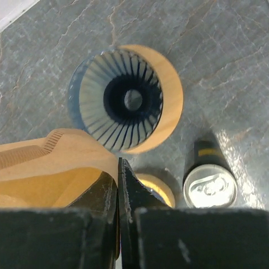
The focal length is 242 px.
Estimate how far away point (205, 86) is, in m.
0.376
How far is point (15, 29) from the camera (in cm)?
47.0
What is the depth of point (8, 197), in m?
0.149
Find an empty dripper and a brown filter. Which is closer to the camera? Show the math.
Empty dripper: at (125, 101), depth ≈ 28.1 cm
Brown filter: at (30, 168), depth ≈ 14.1 cm
Compare the depths: 14.1 < 28.1
Closer to the camera: brown filter
